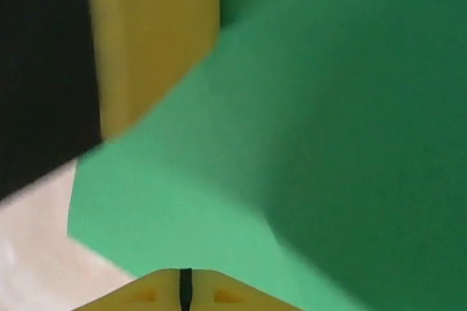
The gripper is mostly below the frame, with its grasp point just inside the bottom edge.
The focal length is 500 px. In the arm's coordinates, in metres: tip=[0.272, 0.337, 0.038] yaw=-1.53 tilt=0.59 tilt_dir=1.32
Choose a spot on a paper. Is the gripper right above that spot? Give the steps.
Paper: pixel (348, 53)
Where the gripper would land: (245, 237)
Offset right in the picture ≈ 0.020 m
Offset up in the picture ≈ 0.044 m
Picture right, in the arm's axes = (cos(yaw), sin(yaw)) = (cos(-1.53), sin(-1.53)) = (0.041, -0.999)
Picture up, in the arm's axes = (-sin(yaw), cos(yaw)) = (0.999, 0.041)
Move = offset right · picture right + offset up · picture up = 0.020 · (0.041, -0.999) + 0.044 · (0.999, 0.041) = (0.045, -0.018) m
New position = tip + move = (0.272, 0.337) + (0.045, -0.018) = (0.317, 0.319) m
Length of the move = √(0.045² + (-0.018)²) = 0.048 m
Lined up (within 0.02 m)? 0.048 ≥ 0.02, so no
